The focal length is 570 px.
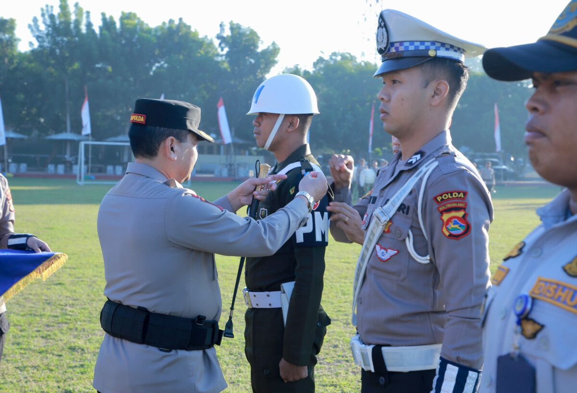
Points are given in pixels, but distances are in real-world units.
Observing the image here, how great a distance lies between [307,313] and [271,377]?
0.47 metres

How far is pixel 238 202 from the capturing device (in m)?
3.56

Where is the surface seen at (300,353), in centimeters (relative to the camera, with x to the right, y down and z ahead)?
(7, 86, 313)

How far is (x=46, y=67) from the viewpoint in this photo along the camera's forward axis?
158 feet

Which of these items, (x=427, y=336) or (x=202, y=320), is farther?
(x=202, y=320)

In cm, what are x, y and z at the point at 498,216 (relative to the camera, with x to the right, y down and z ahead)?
(689, 67, 1877)

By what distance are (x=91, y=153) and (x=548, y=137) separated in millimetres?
51079

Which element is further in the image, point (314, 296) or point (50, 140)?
point (50, 140)

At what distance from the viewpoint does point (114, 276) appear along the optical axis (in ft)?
9.23

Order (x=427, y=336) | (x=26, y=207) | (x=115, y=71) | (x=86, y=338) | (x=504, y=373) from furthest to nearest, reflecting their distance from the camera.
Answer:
(x=115, y=71) > (x=26, y=207) > (x=86, y=338) > (x=427, y=336) > (x=504, y=373)

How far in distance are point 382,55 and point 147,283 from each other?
1.53m

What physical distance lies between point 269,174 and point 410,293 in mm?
1777

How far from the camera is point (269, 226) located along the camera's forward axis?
9.32 ft

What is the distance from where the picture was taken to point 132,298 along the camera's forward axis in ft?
8.97

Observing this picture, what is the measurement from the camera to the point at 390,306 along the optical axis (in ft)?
7.70

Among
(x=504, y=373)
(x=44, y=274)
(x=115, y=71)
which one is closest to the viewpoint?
(x=504, y=373)

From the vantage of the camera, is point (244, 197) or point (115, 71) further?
point (115, 71)

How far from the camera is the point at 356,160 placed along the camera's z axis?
51812 millimetres

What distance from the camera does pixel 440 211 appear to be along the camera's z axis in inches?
85.5

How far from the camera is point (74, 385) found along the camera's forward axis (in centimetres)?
495

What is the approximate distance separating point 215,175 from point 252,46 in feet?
46.3

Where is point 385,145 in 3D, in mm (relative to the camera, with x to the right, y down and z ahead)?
(8730, -4591, 51281)

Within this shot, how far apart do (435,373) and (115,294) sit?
1.54m
